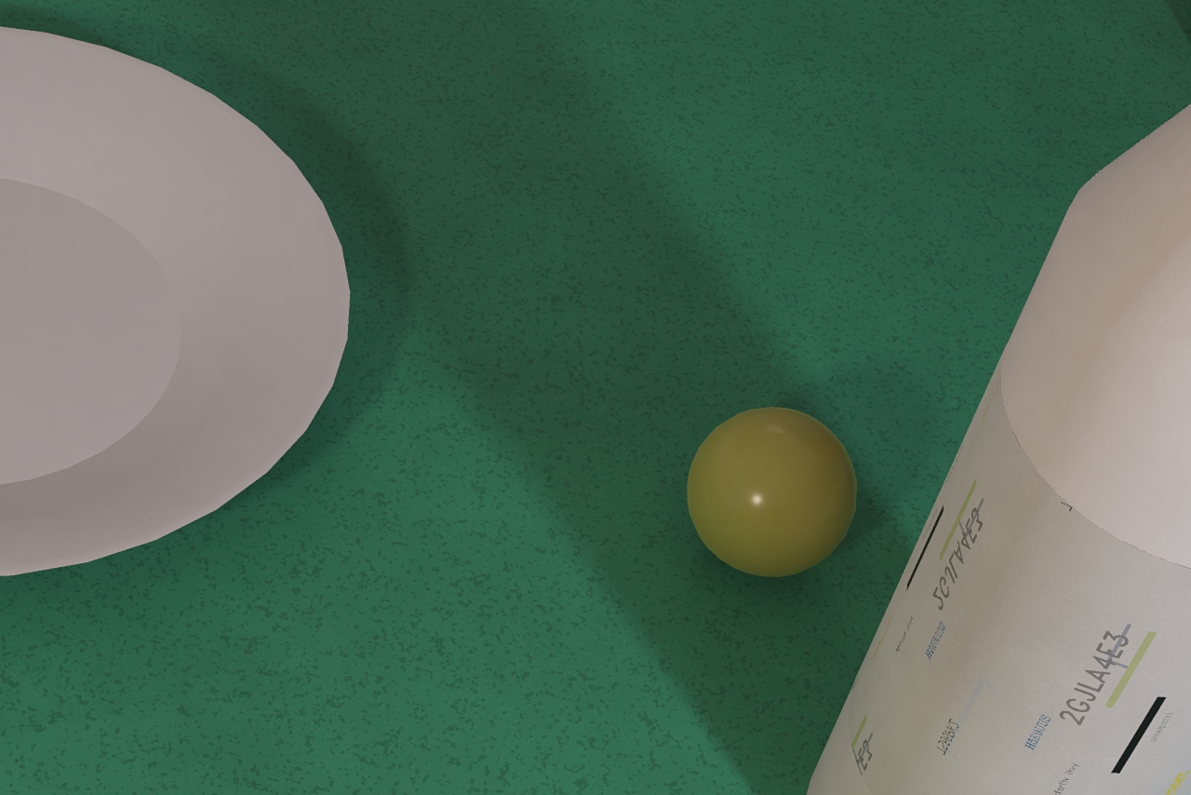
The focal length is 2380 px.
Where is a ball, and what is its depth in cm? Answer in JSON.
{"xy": [771, 491], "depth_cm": 57.9}
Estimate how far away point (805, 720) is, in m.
0.581
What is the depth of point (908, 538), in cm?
62.8
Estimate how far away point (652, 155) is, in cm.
71.4
